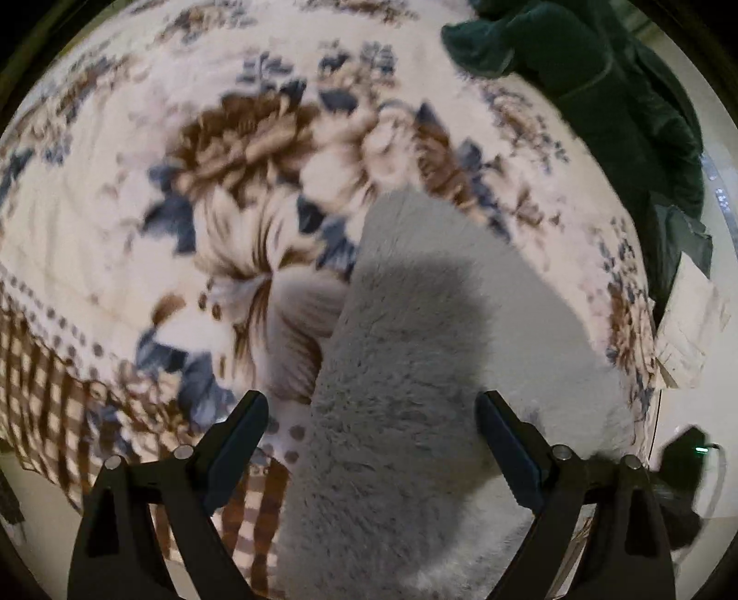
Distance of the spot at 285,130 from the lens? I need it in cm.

20.0 centimetres.

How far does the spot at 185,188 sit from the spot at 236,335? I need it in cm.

12.5 centimetres.

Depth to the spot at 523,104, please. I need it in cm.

33.0 centimetres.

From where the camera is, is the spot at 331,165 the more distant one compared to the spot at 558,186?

Nope.

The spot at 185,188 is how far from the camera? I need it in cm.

16.7 centimetres.

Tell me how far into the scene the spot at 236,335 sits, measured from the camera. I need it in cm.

16.5 centimetres.

